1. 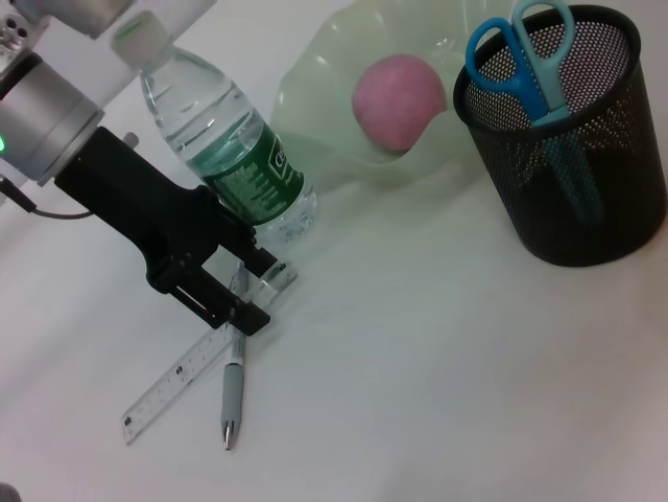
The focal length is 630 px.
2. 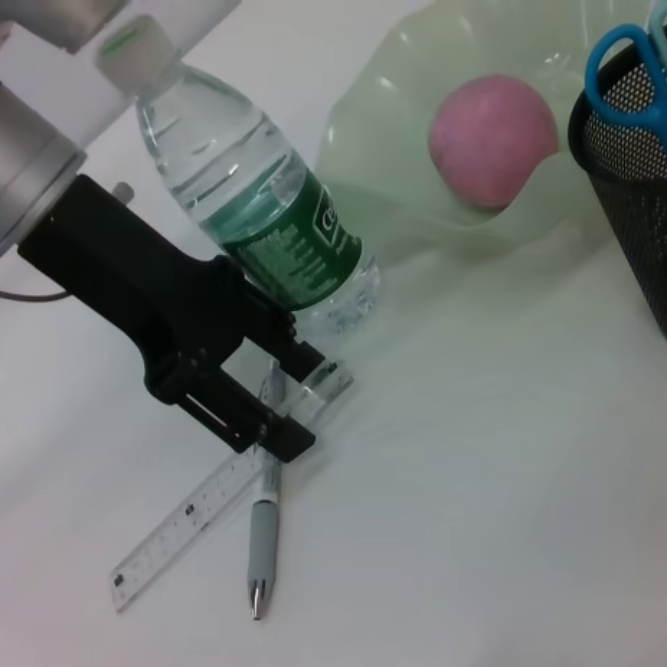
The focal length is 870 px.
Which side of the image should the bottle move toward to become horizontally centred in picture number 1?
Right
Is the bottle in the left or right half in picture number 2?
Left
